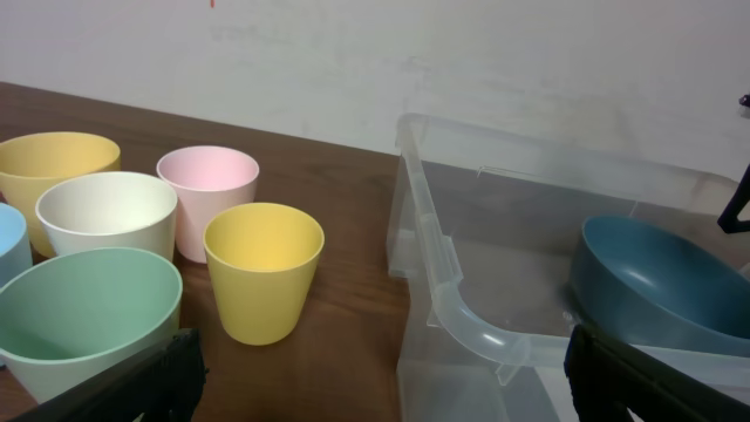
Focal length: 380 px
[request] How far is the blue bowl seen at <670, 271> from the end effector fingertips, in centimetres? Answer in JSON.
[reply] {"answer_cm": 43.6}
[request] Estimate depth: the yellow cup seen at <264, 239>. [centimetres] Answer in JSON.
[reply] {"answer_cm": 29.3}
[request] Check whether the yellow cup seen at <264, 239> lies right of the TCP. Answer in JSON.
[reply] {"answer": false}
